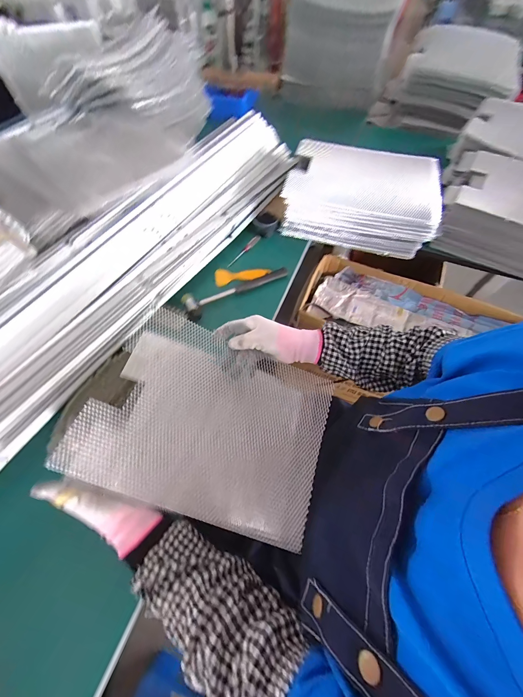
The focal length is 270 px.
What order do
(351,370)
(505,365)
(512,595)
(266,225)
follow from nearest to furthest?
1. (512,595)
2. (505,365)
3. (351,370)
4. (266,225)

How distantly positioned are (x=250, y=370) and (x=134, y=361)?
0.609 ft

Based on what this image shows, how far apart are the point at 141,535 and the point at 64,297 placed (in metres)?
0.46

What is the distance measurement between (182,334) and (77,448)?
20.6 centimetres

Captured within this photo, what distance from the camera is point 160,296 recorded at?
53.7 cm

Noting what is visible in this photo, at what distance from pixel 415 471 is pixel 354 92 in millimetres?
1110

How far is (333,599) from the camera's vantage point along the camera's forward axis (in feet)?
0.77

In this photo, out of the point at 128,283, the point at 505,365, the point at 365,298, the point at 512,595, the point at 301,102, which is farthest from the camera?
the point at 301,102

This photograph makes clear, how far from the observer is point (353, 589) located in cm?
22.8

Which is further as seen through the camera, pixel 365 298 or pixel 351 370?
pixel 365 298

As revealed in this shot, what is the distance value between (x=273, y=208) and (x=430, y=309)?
1.738 feet

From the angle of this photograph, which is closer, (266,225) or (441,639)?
(441,639)

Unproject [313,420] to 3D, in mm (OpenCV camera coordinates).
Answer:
(85, 118, 447)

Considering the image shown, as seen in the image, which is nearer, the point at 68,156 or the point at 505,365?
the point at 505,365

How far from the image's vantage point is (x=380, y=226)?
0.60 m

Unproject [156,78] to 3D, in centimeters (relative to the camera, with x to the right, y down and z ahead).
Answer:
(-28.9, -74.5, 75.2)

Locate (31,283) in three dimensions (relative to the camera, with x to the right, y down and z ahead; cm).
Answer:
(-37.9, -10.7, 44.8)

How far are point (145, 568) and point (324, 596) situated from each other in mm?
218

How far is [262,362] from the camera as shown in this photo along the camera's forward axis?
1.531 feet

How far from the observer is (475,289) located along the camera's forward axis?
32.00 inches

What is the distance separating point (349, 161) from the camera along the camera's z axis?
28.00 inches

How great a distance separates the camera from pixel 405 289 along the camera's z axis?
0.80 m

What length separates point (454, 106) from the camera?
757 mm
